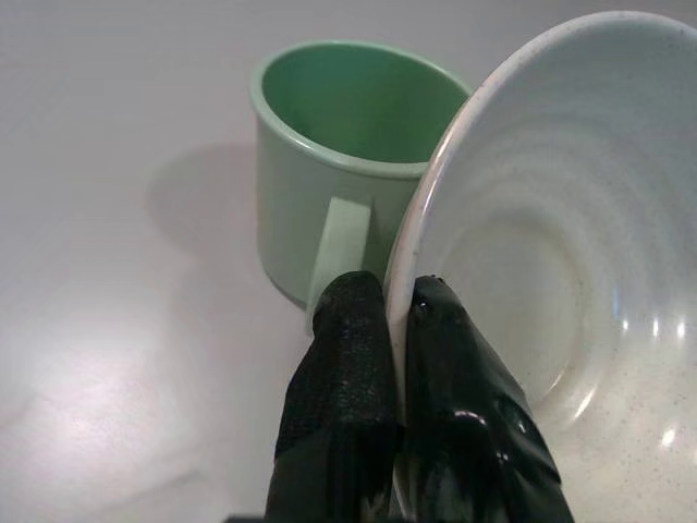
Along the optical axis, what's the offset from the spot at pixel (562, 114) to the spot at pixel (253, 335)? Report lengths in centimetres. around 5.8 cm
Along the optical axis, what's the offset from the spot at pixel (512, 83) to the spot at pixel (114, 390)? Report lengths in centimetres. around 7.2 cm
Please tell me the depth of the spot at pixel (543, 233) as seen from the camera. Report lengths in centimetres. around 14.8 cm
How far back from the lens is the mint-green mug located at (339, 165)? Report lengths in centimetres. around 13.8 cm
